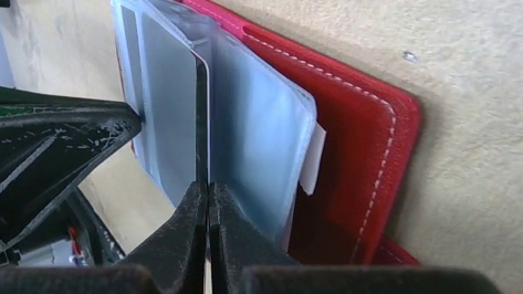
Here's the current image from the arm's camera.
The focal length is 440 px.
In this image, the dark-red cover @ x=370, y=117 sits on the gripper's right.
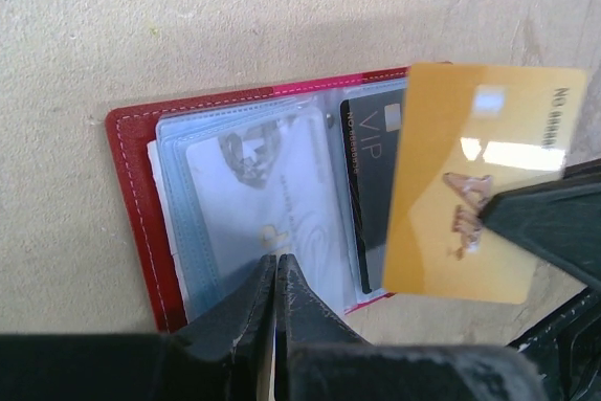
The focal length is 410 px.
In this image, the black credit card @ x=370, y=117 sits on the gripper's right.
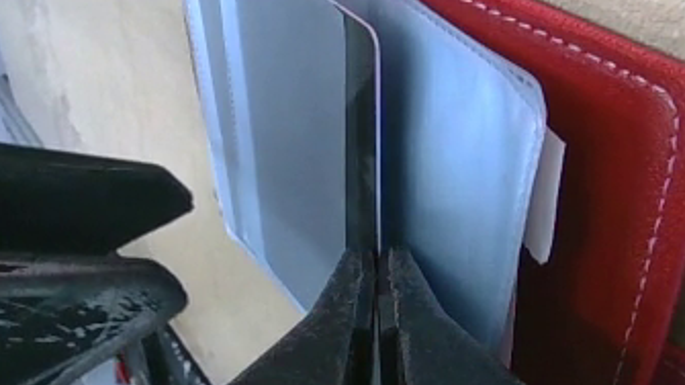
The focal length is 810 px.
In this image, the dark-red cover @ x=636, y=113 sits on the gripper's right.
